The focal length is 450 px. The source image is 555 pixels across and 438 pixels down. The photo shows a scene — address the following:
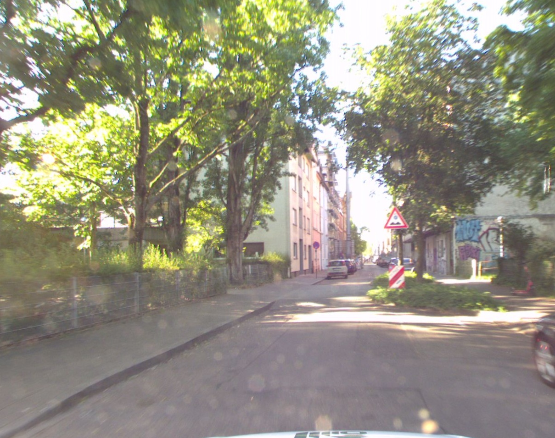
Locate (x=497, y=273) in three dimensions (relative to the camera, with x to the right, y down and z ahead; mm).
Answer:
(10689, 2579, 20277)

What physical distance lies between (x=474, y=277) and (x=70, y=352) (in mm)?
23142

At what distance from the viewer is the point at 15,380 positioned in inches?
235

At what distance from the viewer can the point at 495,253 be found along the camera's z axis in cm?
2883

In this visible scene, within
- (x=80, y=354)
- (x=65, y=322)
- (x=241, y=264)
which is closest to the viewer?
(x=80, y=354)

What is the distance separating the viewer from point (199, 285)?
16.1 metres

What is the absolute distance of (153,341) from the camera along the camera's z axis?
27.9ft

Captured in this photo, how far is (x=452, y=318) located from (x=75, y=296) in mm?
9016

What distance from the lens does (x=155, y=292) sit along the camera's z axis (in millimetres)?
12870

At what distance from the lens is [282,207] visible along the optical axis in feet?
114

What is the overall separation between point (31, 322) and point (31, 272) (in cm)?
95

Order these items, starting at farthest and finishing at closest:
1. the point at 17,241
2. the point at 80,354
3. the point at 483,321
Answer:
the point at 17,241 → the point at 483,321 → the point at 80,354

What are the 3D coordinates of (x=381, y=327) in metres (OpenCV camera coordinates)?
(2.38, 2.41, 9.61)

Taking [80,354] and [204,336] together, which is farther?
[204,336]

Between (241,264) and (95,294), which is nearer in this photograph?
(95,294)

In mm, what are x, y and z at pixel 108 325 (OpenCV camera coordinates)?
(-3724, 2406, 10302)

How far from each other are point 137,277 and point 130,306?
0.78 meters

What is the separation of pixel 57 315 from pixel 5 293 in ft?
4.79

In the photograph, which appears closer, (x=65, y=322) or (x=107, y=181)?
(x=65, y=322)

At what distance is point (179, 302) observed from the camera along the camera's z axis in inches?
564

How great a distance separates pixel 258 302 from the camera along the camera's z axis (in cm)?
1597

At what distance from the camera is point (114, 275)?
10815mm

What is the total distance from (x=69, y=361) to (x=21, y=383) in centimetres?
123
